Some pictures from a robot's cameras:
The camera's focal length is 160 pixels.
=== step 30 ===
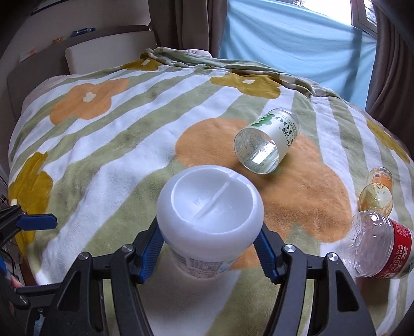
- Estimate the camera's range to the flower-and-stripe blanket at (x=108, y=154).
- Approximately 0.214 m.
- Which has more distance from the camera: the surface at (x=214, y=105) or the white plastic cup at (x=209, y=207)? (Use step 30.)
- The surface at (x=214, y=105).
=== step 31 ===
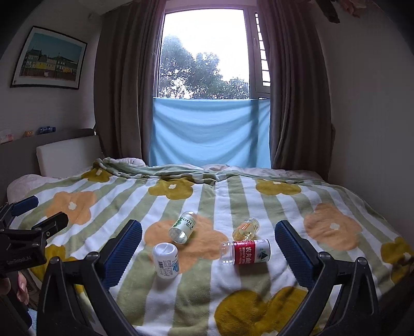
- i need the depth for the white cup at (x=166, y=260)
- Approximately 0.309 m.
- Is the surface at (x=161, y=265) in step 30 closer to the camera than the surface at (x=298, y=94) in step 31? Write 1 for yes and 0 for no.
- 1
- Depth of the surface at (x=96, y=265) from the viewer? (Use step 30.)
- Approximately 0.060 m.
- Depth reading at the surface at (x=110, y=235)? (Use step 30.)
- Approximately 0.129 m.
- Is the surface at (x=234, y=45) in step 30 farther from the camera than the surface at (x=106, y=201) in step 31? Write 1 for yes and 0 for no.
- 1
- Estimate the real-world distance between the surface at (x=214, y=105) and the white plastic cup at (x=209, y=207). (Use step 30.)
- Approximately 0.309 m.
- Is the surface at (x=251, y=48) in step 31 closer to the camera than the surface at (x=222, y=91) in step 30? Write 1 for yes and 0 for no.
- 0
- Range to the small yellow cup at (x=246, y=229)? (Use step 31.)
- Approximately 0.430 m.
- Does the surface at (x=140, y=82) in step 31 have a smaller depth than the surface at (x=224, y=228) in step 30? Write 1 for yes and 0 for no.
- 0
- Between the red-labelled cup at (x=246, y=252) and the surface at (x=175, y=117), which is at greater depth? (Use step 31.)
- The surface at (x=175, y=117).
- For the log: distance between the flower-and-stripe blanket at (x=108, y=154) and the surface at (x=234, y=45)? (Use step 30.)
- Approximately 1.107 m.
